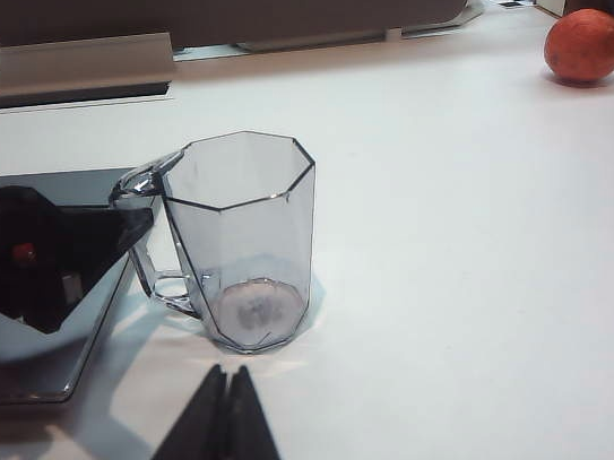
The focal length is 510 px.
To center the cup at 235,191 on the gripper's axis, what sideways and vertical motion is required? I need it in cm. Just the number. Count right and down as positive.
[-2.0, 7.7]
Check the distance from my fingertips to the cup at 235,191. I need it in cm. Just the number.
20.7
